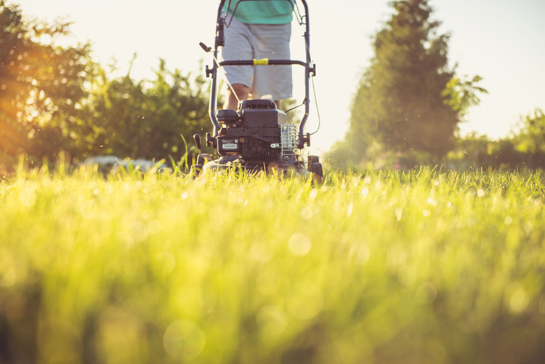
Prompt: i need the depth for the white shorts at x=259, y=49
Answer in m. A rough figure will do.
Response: 3.30 m.

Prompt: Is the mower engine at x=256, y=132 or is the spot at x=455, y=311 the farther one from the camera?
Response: The mower engine at x=256, y=132.

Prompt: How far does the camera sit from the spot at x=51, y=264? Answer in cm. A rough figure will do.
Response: 147 cm.

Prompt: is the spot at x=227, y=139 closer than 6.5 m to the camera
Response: Yes.

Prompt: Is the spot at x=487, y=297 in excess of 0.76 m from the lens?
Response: Yes.

